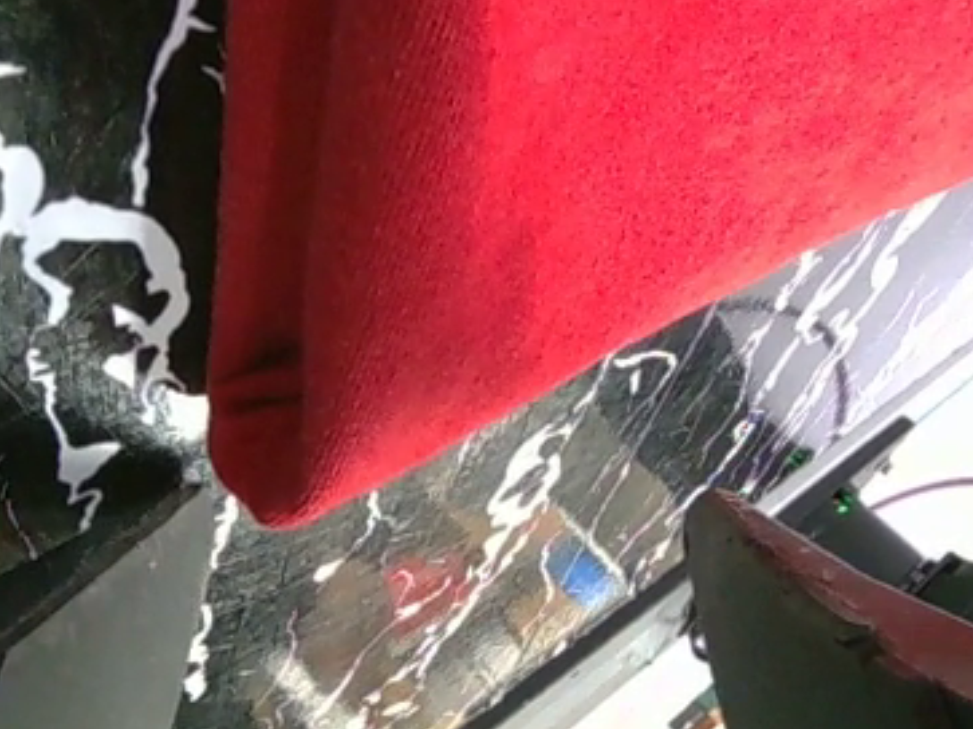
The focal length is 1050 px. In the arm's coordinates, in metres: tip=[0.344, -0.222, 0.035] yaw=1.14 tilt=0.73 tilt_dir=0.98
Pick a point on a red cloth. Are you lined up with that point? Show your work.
Red cloth: at (617, 9)
Where the gripper would land if lowered straight down: (333, 394)
Error right in the picture ~ 0.029 m
Error up in the picture ~ 0.067 m
Picture right, in the arm's axes = (cos(yaw), sin(yaw)) = (cos(1.14), sin(1.14)) = (0.418, 0.909)
Picture up, in the arm's axes = (-sin(yaw), cos(yaw)) = (-0.909, 0.418)
Move = error right * picture right + error up * picture up = 0.029 * (0.418, 0.909) + 0.067 * (-0.909, 0.418) = (-0.049, 0.054) m
New position = tip + move = (0.344, -0.222) + (-0.049, 0.054) = (0.295, -0.168) m
Distance to move = sqrt((-0.049)**2 + 0.054**2) = 0.073 m
Lined up (within 0.02 m)? 0.073 >= 0.02, so no
